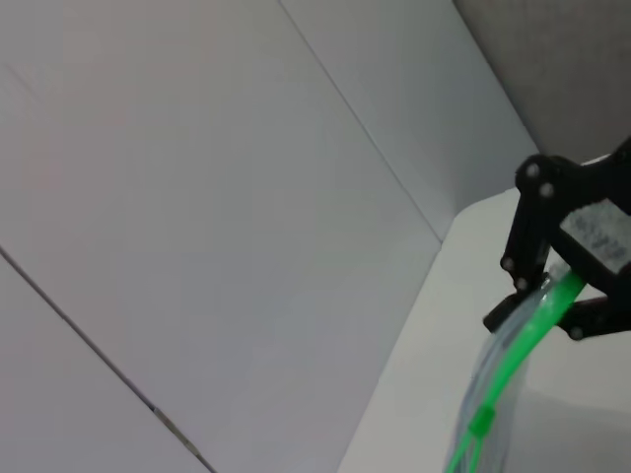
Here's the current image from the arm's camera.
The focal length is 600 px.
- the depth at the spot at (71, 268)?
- I'd estimate 0.377 m.
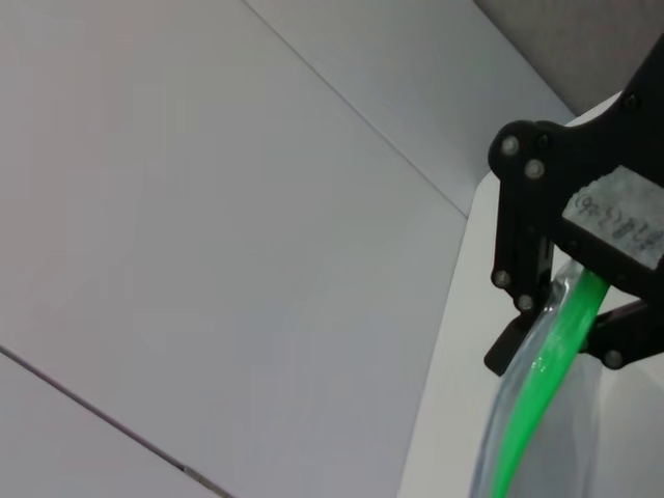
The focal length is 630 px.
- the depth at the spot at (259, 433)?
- I'd estimate 0.368 m.
